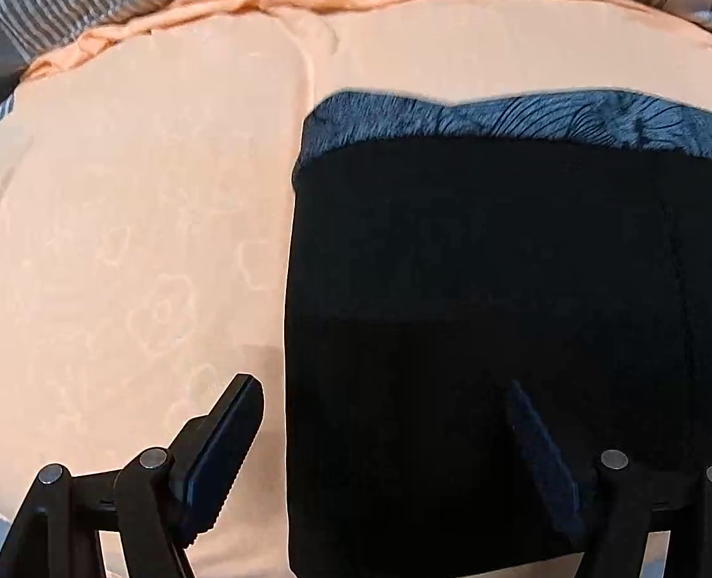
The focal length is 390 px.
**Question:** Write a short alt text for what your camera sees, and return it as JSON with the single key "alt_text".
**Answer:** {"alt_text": "Two dark gripper jaws over a folded black cloth with a blue-grey patterned edge, lying on a peach sheet."}

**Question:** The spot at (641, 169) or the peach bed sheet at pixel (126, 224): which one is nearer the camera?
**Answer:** spot at (641, 169)

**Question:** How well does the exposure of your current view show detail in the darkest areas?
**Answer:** The darkest areas are nearly solid black, so little detail shows in them.

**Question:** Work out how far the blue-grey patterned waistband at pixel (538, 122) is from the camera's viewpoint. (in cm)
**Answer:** 13.1

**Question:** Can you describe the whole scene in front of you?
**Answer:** A black piece of fabric, possibly a folded garment, lies on a peach sheet with faint flower-like outlines, and a blue-grey patterned strip runs along its far edge. My two dark gripper jaws reach in from the bottom, the left one over the sheet and the right one over the black fabric. Some grey striped fabric is visible at the top left corner.

